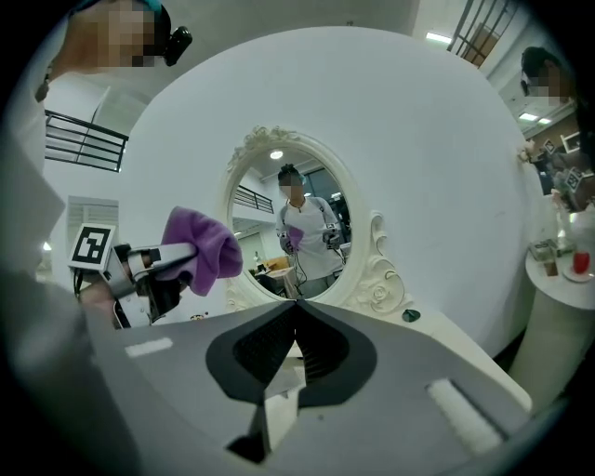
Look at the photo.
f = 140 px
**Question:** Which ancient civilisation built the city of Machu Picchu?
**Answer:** The Inca built Machu Picchu in the 15th century.

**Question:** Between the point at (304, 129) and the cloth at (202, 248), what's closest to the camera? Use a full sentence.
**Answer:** Comparing the point at (304, 129) and the cloth at (202, 248), the smaller distance from the camera belongs to the cloth at (202, 248).

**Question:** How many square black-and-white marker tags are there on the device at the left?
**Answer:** One is visible

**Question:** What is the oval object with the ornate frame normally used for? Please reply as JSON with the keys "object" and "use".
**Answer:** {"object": "mirror", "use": "seeing your own reflection, for example when grooming or getting dressed"}

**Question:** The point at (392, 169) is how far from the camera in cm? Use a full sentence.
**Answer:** From the viewpoint of this photo, the point at (392, 169) is 37.6 cm away.

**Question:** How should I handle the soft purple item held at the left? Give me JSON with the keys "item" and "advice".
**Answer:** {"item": "purple cloth", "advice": "Grip it firmly by a bunched fold, and keep loose edges from snagging on the gripper."}

